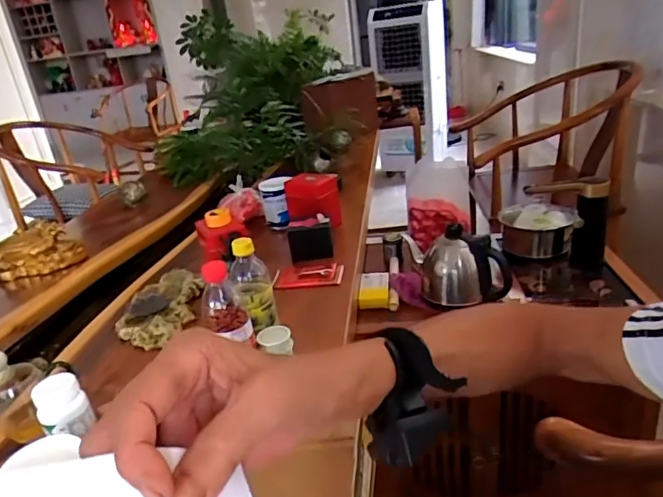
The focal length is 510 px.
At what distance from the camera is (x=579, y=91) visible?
88.44 inches

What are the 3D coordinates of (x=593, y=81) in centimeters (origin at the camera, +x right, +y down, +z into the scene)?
(112.4, -71.7, 220.2)

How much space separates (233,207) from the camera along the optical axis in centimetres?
150.7

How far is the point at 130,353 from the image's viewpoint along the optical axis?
93.1cm

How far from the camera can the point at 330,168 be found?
1.908 m

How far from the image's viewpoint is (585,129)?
6.718ft

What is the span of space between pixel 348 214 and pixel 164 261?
0.496m

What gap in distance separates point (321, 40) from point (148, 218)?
1.453m

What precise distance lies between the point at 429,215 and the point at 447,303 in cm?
25.1

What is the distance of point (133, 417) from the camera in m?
0.227

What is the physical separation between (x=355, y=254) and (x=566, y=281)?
460 mm

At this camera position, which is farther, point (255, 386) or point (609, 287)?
point (609, 287)

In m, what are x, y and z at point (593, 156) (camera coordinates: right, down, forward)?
(1.069, -0.374, 2.096)

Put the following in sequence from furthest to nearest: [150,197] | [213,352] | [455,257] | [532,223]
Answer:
[150,197] > [532,223] > [455,257] > [213,352]

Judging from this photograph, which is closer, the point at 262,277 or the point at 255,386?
the point at 255,386

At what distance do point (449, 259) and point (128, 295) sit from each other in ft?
2.217

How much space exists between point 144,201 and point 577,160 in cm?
177.8

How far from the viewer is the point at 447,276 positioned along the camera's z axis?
1004 mm

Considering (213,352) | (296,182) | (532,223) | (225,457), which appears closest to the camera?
(225,457)

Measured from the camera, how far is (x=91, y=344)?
968 millimetres

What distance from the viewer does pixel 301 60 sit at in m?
2.282

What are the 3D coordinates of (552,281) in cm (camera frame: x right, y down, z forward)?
(47.9, 7.3, 111.4)

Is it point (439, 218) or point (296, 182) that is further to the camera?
point (296, 182)
